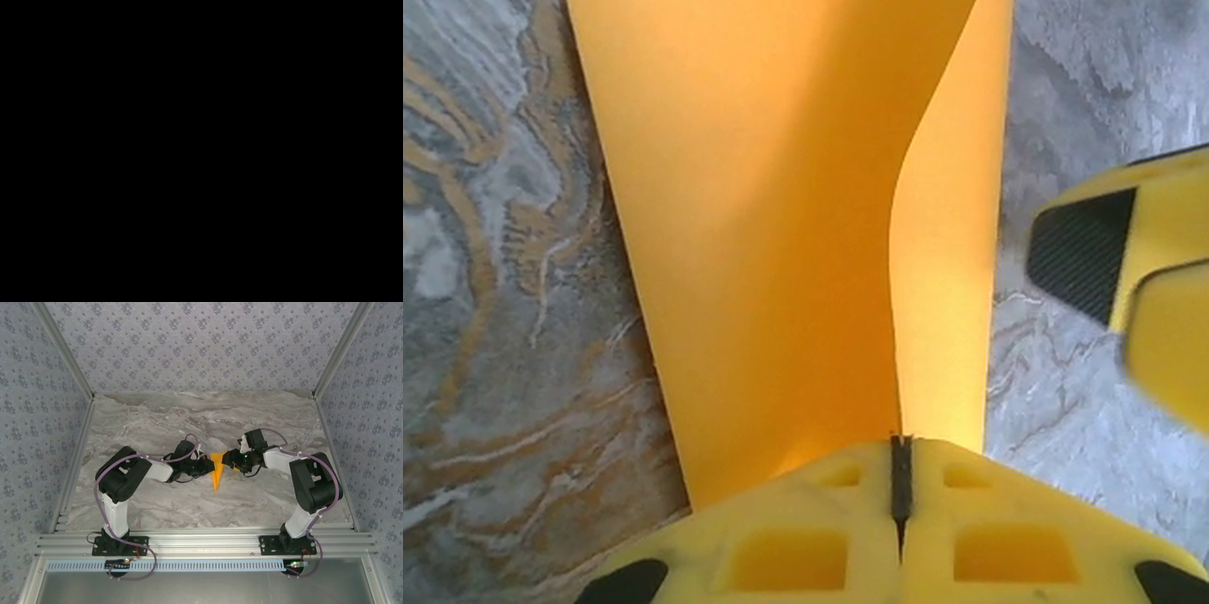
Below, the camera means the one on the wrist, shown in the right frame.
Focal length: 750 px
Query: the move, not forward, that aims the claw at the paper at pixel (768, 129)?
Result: 1.7 centimeters left / 4.0 centimeters up.
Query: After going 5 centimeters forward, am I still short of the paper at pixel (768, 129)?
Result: No.
